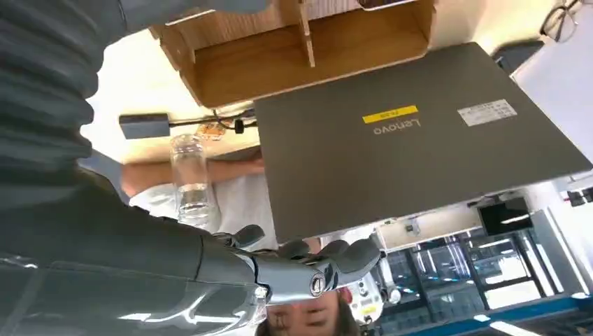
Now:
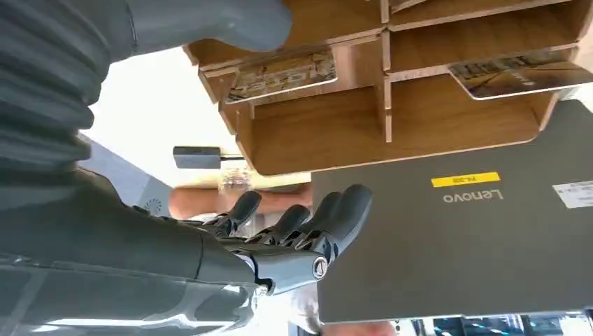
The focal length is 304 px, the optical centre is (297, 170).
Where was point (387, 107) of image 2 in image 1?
[307, 33]
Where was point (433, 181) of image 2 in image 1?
[364, 118]
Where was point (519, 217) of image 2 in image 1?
[433, 138]
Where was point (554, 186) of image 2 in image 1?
[458, 110]
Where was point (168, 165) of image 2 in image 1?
[116, 137]
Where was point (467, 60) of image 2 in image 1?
out of view
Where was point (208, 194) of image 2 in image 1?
[161, 167]
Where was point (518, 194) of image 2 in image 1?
[432, 120]
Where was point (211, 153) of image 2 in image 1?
[159, 120]
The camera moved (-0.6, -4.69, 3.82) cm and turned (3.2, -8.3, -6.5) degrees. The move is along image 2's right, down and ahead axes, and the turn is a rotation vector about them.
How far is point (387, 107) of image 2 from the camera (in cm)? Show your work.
Match in image 1: (307, 33)
Lens distortion: small
With the camera's turn undone = (307, 33) rotated by (-3.2, 8.3, 6.5) degrees = (365, 55)
Shift in y = 55 - 107 = -52 px
Pixels from centre = 55 - 170 = -115 px
Depth = (focal length * move down - pixels from centre * move ahead) / shift = (304 * (-4.69) - (-115) * 3.82) / (-52) = (-1425.76 - (-439.3)) / (-52) = -986.46 / (-52) = 19.0 cm
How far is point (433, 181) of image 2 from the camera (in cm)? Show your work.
Match in image 1: (364, 118)
Lens distortion: small
With the camera's turn undone = (364, 118) rotated by (-3.2, 8.3, 6.5) degrees = (416, 144)
Shift in y = 144 - 181 = -37 px
Pixels from centre = 144 - 170 = -26 px
Depth = (focal length * move down - pixels from centre * move ahead) / shift = (304 * (-4.69) - (-26) * 3.82) / (-37) = (-1425.76 - (-99.32)) / (-37) = -1326.44 / (-37) = 35.8 cm
